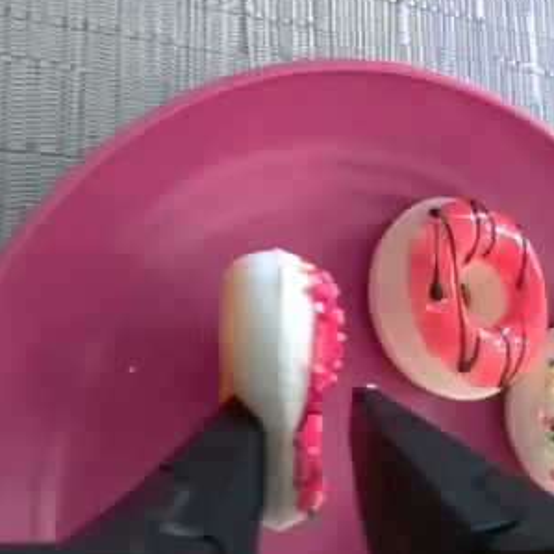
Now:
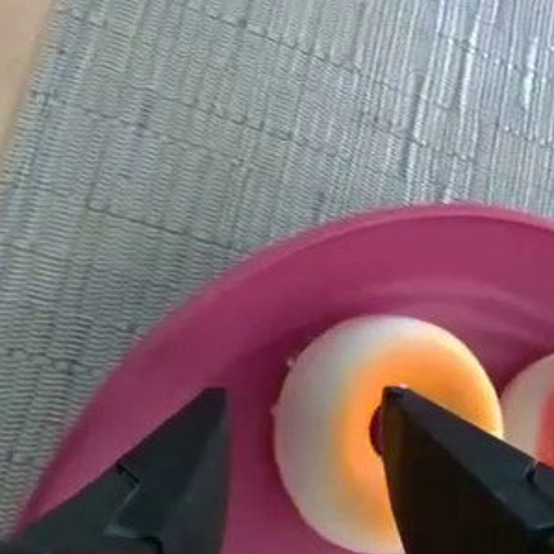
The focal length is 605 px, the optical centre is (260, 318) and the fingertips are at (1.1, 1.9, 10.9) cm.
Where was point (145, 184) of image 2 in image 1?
out of view
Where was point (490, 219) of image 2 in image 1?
[337, 72]
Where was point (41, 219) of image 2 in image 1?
out of view
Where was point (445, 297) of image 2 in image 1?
[308, 163]
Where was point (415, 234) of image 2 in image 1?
[262, 102]
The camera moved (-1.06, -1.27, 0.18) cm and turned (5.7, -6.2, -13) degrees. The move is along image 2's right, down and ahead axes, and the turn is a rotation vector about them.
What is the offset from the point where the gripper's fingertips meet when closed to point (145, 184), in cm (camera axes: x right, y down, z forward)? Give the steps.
Same point in image 1: out of view, so can't triangulate
Depth by eye ≈ 13.3 cm
Right of the camera = (x - centre x) × depth / focal length = (145 - 260) × 13.3 / 605 = -2.5 cm
Down from the camera = (y - centre y) × depth / focal length = (184 - 318) × 13.3 / 605 = -2.9 cm
Offset = (right, down, depth) - fingertips = (-2.5, -2.9, 13.3) - (1.1, 1.9, 10.9) = (-3.6, -4.8, 2.4) cm
Between the fingers? no
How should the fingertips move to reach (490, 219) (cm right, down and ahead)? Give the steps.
Same point in image 1: (337, 72)
Lens distortion: small
Corrected for the turn = (337, 72) rotated by (-5.7, 6.2, 13) degrees = (447, 165)
Parallax in y = 165 - 219 = -54 px
Pixels from centre = 165 - 318 = -153 px
Depth = (focal length × move down - pixels from centre × move ahead) / parallax = (605 × (-1.27) - (-153) × 0.18) / (-54) = (-768.35 - (-27.54)) / (-54) = -740.81 / (-54) = 13.7 cm
Right of the camera = (x - centre x) × depth / focal length = (490 - 260) × 13.7 / 605 = 5.2 cm
Down from the camera = (y - centre y) × depth / focal length = (219 - 318) × 13.7 / 605 = -2.2 cm
Offset = (right, down, depth) - fingertips = (5.2, -2.2, 13.7) - (1.1, 1.9, 10.9) = (4.1, -4.1, 2.8) cm
Between the fingers? no
